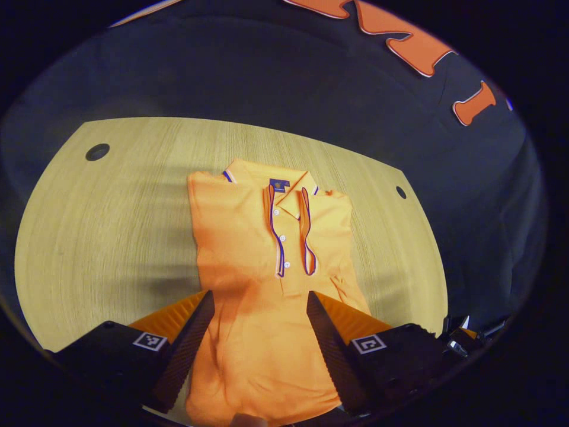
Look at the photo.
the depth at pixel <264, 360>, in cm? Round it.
17 centimeters
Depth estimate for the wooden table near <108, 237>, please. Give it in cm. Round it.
17 centimeters
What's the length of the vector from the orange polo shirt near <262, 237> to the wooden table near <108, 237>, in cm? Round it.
23 centimeters
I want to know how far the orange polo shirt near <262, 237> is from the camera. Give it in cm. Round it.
27 centimeters
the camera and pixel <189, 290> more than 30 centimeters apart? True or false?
false
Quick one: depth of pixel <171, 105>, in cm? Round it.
32 centimeters
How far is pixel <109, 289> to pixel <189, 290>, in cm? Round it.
11 centimeters
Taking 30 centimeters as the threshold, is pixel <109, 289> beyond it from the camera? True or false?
false
